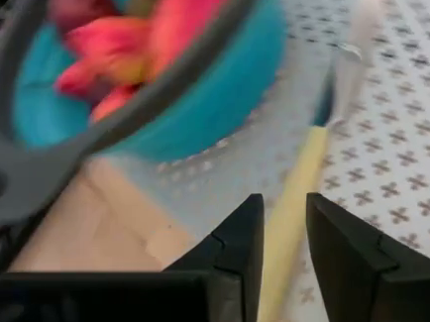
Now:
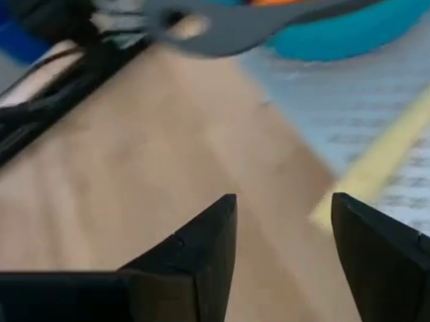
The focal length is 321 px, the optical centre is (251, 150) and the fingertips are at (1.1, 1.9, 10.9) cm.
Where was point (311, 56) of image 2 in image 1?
[184, 154]
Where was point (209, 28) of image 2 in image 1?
[10, 187]
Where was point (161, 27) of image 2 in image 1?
out of view
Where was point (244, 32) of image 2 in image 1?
[39, 182]
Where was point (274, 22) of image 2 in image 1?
[66, 161]
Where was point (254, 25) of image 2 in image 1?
[48, 170]
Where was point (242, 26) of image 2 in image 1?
[37, 175]
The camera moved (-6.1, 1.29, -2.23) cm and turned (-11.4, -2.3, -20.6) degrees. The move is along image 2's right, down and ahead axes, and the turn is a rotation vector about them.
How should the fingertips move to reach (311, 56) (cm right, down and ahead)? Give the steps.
In image 1: (184, 154)
Lens distortion: small
With the camera's turn undone = (184, 154) rotated by (11.4, 2.3, 20.6) degrees = (210, 69)
Disparity in x = 210 - 311 = -101 px
Pixels from centre = 210 - 251 = -41 px
Depth = (focal length · move right - pixels from centre · move ahead) / disparity = (321 · (-6.1) - (-41) · (-2.23)) / (-101) = (-1958.1 - 91.43) / (-101) = -2049.53 / (-101) = 20.3 cm
Right of the camera = (x - centre x) · depth / focal length = (311 - 251) · 20.3 / 321 = 3.8 cm
Down from the camera = (y - centre y) · depth / focal length = (56 - 150) · 20.3 / 321 = -5.9 cm
Offset = (right, down, depth) - fingertips = (3.8, -5.9, 20.3) - (1.1, 1.9, 10.9) = (2.7, -7.8, 9.4) cm
Would the fingertips close on that exact spot? no
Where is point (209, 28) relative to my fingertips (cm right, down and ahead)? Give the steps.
In image 1: (10, 187)
Lens distortion: small
With the camera's turn undone = (10, 187) rotated by (11.4, 2.3, 20.6) degrees = (38, 40)
Disparity in x = 38 - 209 = -171 px
Pixels from centre = 38 - 251 = -213 px
Depth = (focal length · move right - pixels from centre · move ahead) / disparity = (321 · (-6.1) - (-213) · (-2.23)) / (-171) = (-1958.1 - 474.99) / (-171) = -2433.09 / (-171) = 14.2 cm
Right of the camera = (x - centre x) · depth / focal length = (209 - 251) · 14.2 / 321 = -1.9 cm
Down from the camera = (y - centre y) · depth / focal length = (28 - 150) · 14.2 / 321 = -5.4 cm
Offset = (right, down, depth) - fingertips = (-1.9, -5.4, 14.2) - (1.1, 1.9, 10.9) = (-3.0, -7.3, 3.3) cm
Would the fingertips close on that exact spot? no
